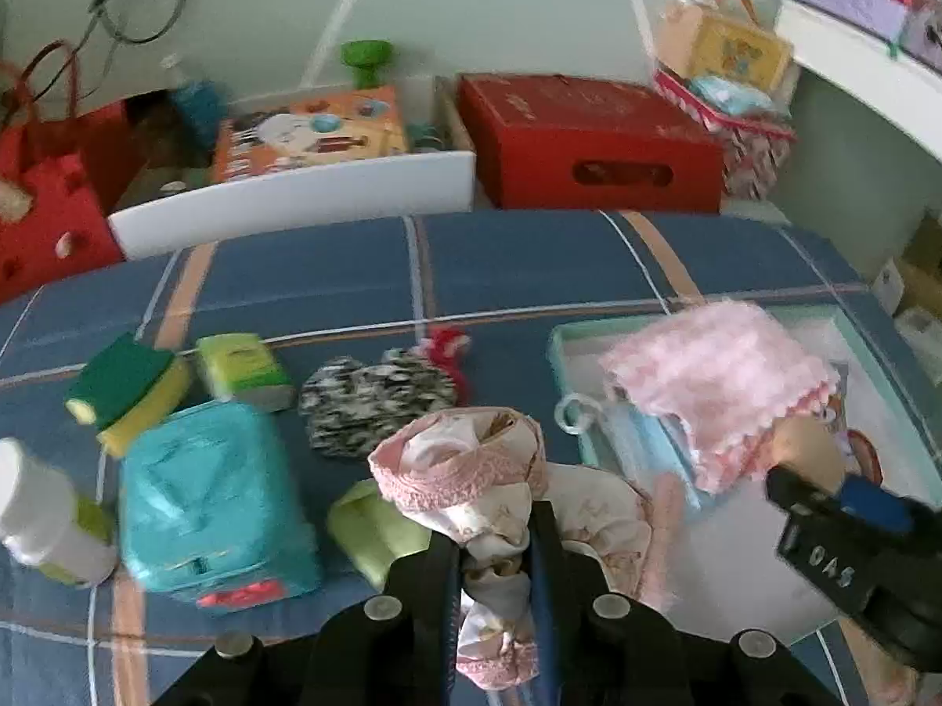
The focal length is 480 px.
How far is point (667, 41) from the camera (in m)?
0.59
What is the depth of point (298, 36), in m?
0.52
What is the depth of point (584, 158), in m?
0.52
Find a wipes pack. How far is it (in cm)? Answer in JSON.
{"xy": [213, 498], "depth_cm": 16.8}
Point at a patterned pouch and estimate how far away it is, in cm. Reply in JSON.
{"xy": [373, 396], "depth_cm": 25.0}
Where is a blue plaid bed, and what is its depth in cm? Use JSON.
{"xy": [334, 263], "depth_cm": 38.0}
